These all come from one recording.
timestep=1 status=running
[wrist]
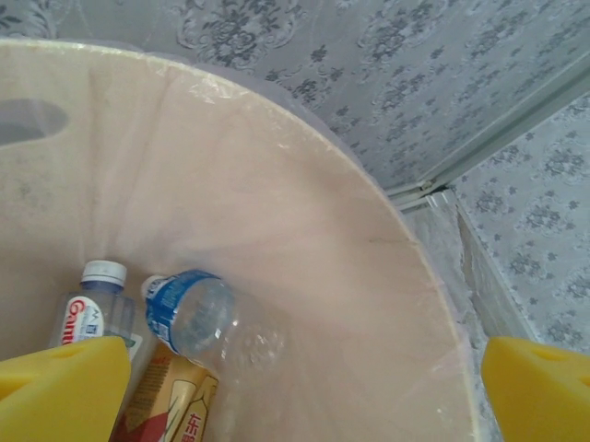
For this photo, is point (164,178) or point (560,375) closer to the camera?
Point (560,375).
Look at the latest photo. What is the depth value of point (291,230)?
Roughly 197 millimetres.
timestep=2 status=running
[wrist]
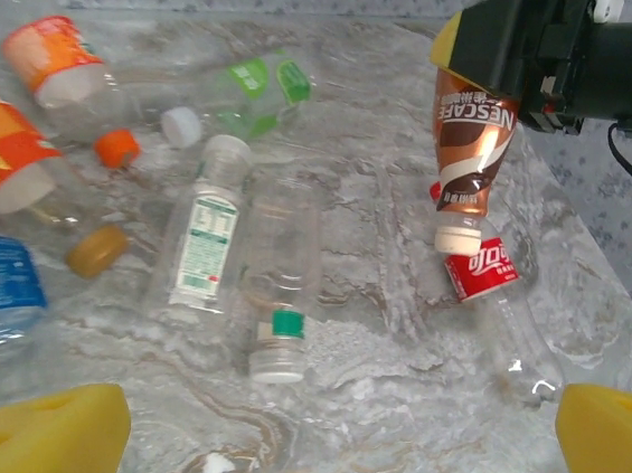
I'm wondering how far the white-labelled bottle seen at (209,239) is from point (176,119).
Roughly 117 millimetres.
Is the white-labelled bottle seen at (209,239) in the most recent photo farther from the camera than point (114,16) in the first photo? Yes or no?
Yes.
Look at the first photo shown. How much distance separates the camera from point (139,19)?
Roughly 159 millimetres.
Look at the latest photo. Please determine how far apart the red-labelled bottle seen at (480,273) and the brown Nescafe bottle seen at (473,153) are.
Roughly 156 millimetres.
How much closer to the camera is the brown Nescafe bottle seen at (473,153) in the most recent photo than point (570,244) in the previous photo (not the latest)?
224 millimetres.
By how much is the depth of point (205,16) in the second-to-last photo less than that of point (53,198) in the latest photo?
170 millimetres.
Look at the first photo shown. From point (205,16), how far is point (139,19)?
Roughly 30 millimetres.
